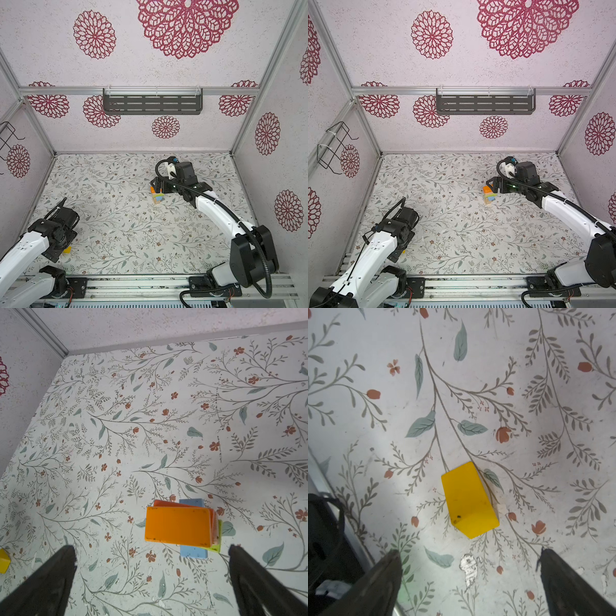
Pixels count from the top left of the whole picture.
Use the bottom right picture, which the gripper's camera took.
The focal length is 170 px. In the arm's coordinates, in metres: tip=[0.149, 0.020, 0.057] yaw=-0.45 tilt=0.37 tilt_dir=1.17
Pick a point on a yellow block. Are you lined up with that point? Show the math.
Yellow block: pixel (468, 500)
Spot straight below the gripper: (472, 530)
Offset right in the image ≈ -0.003 m
Offset up in the image ≈ 0.021 m
Image right, in the arm's axes = (cos(yaw), sin(yaw)) = (cos(-0.45), sin(-0.45)) = (0.900, -0.435)
Image up, in the arm's axes = (-sin(yaw), cos(yaw)) = (0.435, 0.900)
Move = offset right · image right + offset up · image up = -0.003 · (0.900, -0.435) + 0.021 · (0.435, 0.900) = (0.006, 0.020) m
Target = tip + move = (0.149, 0.020) + (0.006, 0.020) = (0.155, 0.040) m
Length of the move = √(0.006² + 0.020²) = 0.021 m
Lined up (within 0.02 m)? 0.021 ≥ 0.02, so no
